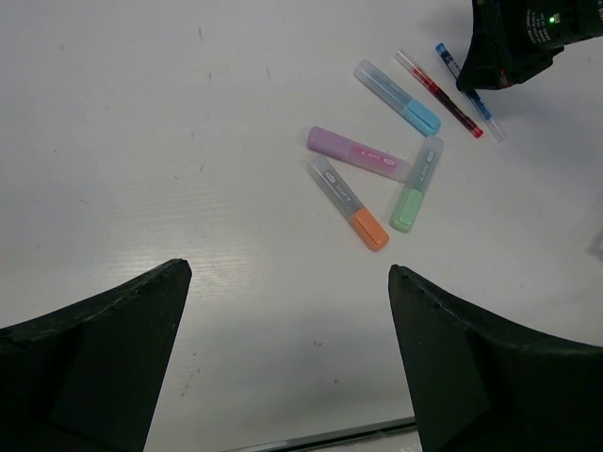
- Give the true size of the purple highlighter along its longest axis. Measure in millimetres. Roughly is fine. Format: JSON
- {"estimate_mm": 117}
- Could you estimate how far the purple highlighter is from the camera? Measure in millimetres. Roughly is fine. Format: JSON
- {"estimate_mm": 394}
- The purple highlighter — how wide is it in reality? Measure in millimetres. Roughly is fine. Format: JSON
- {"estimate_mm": 25}
